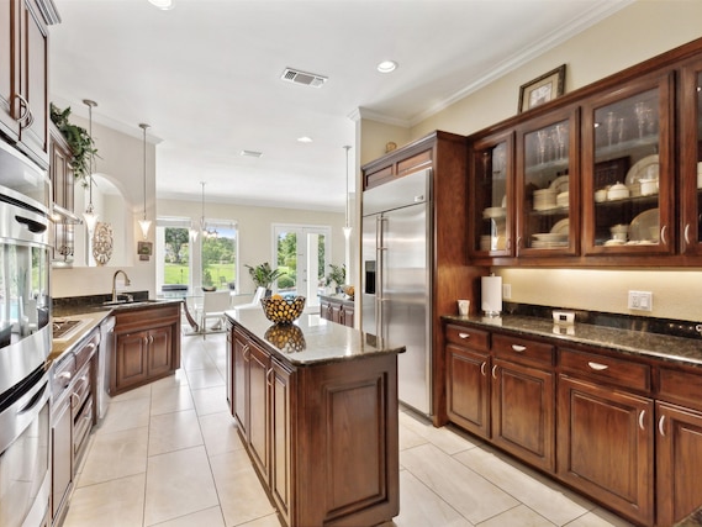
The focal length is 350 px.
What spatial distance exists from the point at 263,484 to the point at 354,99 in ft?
11.0

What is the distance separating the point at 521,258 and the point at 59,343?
9.83 ft

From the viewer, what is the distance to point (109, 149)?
3.93m

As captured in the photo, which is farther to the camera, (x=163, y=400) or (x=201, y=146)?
(x=201, y=146)

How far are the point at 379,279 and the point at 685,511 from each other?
2397 millimetres

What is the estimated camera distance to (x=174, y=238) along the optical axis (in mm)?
7464

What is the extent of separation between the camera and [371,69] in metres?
3.01

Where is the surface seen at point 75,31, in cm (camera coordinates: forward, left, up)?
(237, 193, 162)

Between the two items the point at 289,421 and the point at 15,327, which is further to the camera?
the point at 289,421

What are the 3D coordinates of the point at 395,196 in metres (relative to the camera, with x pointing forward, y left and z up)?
(3.31, -0.41, 0.62)

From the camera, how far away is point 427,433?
288 cm

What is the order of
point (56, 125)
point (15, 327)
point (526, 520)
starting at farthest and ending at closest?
point (56, 125) → point (526, 520) → point (15, 327)

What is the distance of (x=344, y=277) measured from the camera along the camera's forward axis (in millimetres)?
8010

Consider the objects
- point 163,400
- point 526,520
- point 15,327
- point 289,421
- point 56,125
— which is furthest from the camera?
point 163,400

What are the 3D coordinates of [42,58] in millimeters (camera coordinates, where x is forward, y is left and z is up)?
(1541, 1407, 933)

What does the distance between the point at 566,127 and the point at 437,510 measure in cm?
252

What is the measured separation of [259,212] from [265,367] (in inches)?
273

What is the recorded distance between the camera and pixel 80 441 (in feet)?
7.33

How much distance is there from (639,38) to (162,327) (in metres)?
4.89

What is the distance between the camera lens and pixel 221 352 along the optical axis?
18.0ft

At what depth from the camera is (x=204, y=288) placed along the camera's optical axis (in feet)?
22.7

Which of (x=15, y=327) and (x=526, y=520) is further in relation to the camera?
(x=526, y=520)

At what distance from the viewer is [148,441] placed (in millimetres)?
2707
